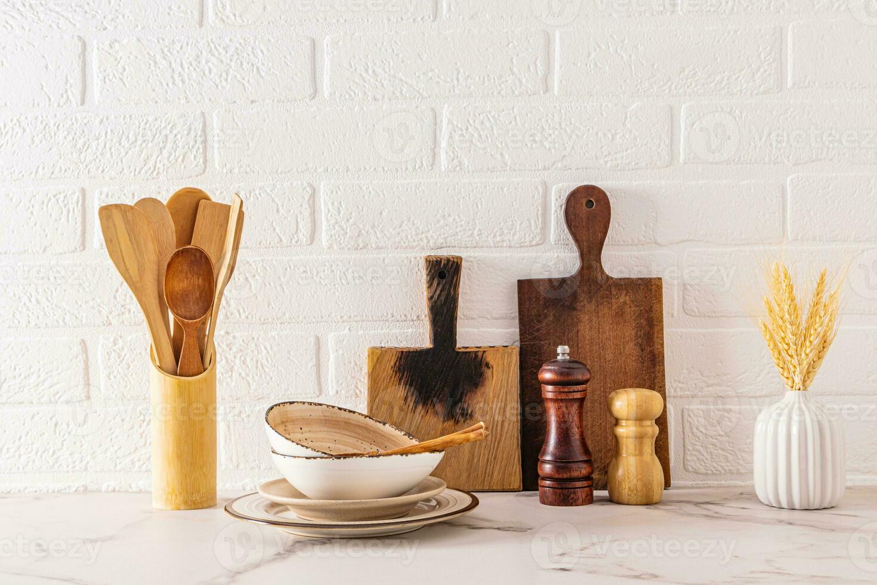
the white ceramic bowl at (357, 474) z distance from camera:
113 centimeters.
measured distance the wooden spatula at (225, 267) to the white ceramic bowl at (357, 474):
31 centimeters.
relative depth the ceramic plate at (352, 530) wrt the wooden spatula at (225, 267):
-19 centimeters.
